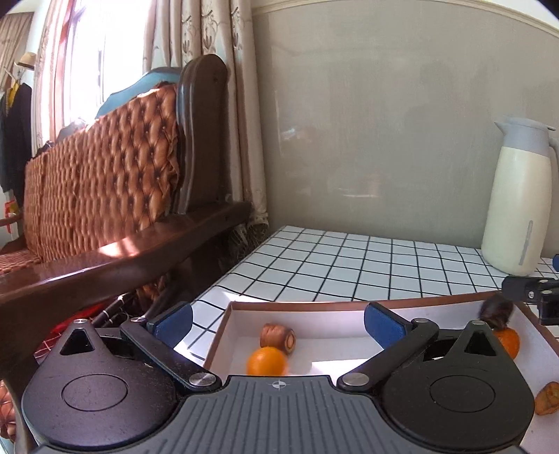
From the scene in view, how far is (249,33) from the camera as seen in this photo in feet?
1.484

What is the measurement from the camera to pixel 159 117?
1.485 feet

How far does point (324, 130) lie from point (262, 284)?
13.80 inches

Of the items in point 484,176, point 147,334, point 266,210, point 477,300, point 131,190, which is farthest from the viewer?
point 266,210

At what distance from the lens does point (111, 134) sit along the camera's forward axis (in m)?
0.528

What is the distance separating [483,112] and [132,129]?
0.754 metres

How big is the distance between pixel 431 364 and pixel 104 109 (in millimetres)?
932

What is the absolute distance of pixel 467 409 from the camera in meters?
0.040

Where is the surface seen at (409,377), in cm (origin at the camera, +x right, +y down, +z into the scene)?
(3.5, 3.7, 5.7)

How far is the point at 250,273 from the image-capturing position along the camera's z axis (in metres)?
0.395

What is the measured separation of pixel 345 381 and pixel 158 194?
48.8cm

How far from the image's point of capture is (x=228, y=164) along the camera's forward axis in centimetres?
56.0

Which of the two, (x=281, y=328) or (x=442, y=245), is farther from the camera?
(x=442, y=245)

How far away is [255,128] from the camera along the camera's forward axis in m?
0.539

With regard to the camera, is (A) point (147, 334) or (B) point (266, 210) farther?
(B) point (266, 210)

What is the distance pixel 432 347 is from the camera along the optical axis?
0.078 meters

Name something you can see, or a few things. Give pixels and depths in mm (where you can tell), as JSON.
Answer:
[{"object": "shallow white box", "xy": [349, 326], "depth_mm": 245}, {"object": "dark brown blurred fruit", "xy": [495, 312]}, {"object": "dark wooden sofa", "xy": [122, 195], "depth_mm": 506}, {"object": "round orange fruit", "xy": [267, 361], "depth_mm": 182}, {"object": "table", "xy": [349, 265], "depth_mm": 407}]

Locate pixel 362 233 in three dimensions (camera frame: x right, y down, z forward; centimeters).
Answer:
(18.3, -1.8, 55.7)
